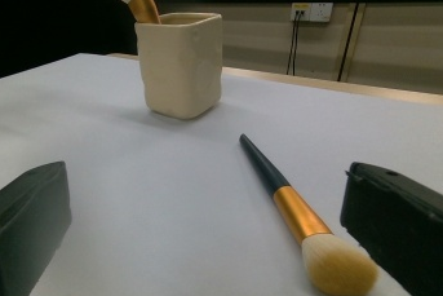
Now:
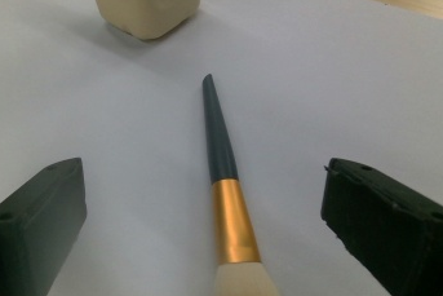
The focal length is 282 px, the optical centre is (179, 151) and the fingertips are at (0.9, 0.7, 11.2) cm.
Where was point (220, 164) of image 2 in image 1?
[275, 179]
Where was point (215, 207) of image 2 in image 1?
[279, 207]
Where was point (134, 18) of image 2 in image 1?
[179, 102]
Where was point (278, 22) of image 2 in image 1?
[281, 106]
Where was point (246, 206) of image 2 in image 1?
[305, 201]
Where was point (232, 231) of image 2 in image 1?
[301, 216]
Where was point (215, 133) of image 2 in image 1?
[262, 163]
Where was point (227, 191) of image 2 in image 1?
[289, 194]
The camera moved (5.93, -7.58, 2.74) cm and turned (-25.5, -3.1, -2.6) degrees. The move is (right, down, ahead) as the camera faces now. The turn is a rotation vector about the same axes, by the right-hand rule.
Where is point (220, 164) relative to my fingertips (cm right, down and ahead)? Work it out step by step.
In image 1: (275, 179)
Lens distortion: small
Corrected for the turn = (275, 179) rotated by (25.5, 3.1, 2.6) degrees = (300, 54)
Parallax in y = 54 − 164 = -110 px
Pixels from centre = 54 − 151 = -97 px
Depth = (focal length × move down − pixels from centre × move ahead) / parallax = (282 × (-7.58) − (-97) × 2.74) / (-110) = (-2137.56 − (-265.78)) / (-110) = -1871.78 / (-110) = 17.0 cm
Right of the camera = (x − centre x) × depth / focal length = (220 − 179) × 17.0 / 282 = 2.5 cm
Down from the camera = (y − centre y) × depth / focal length = (164 − 151) × 17.0 / 282 = 0.8 cm
Offset = (right, down, depth) − fingertips = (2.5, 0.8, 17.0) − (0.9, 0.7, 11.2) = (1.6, 0.1, 5.8) cm
Between the fingers? no
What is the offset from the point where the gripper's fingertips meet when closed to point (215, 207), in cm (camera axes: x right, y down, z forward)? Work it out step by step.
In image 1: (279, 207)
Lens distortion: small
Corrected for the turn = (279, 207) rotated by (25.5, 3.1, 2.6) degrees = (298, 84)
Parallax in y = 84 − 207 = -123 px
Pixels from centre = 84 − 151 = -67 px
Depth = (focal length × move down − pixels from centre × move ahead) / parallax = (282 × (-7.58) − (-67) × 2.74) / (-123) = (-2137.56 − (-183.58)) / (-123) = -1953.98 / (-123) = 15.9 cm
Right of the camera = (x − centre x) × depth / focal length = (215 − 179) × 15.9 / 282 = 2.0 cm
Down from the camera = (y − centre y) × depth / focal length = (207 − 151) × 15.9 / 282 = 3.2 cm
Offset = (right, down, depth) − fingertips = (2.0, 3.2, 15.9) − (0.9, 0.7, 11.2) = (1.1, 2.5, 4.7) cm
Between the fingers? no
